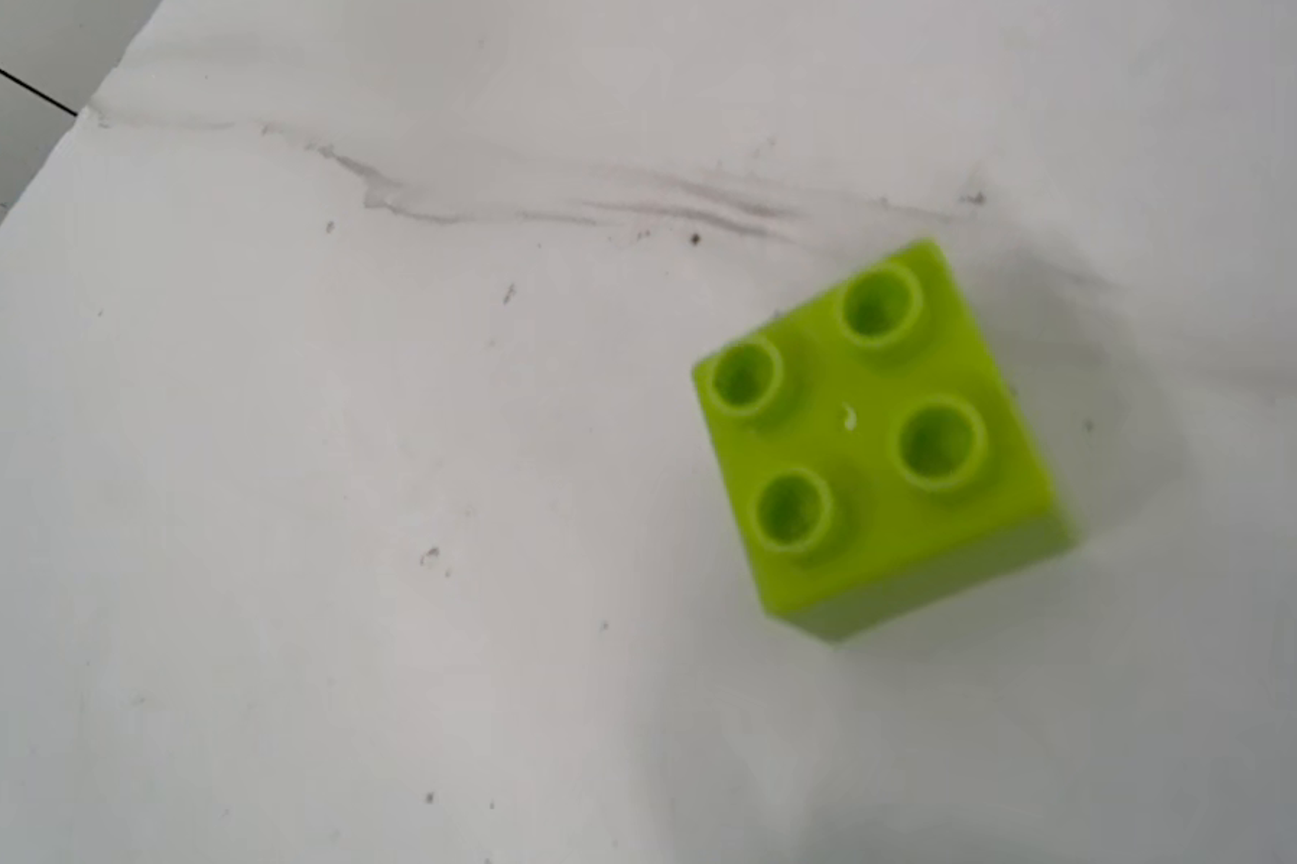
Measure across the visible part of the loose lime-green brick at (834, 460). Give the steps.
Real span ≈ 3.0 cm
Endpoints: (731, 504), (1007, 388)
Apparent span = √((1007 - 731)² + (504 - 388)²) = 299 px
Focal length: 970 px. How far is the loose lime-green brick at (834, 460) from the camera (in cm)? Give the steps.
Distance = focal length · real span / apparent span = 970 · 3.0 / 299 = 9.7 cm
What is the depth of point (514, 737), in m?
0.143
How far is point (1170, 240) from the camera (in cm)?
11.2
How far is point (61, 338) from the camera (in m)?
0.265
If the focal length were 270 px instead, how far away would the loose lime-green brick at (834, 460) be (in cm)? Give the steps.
Distance = focal length · real span / apparent span = 270 · 3.0 / 299 = 2.7 cm
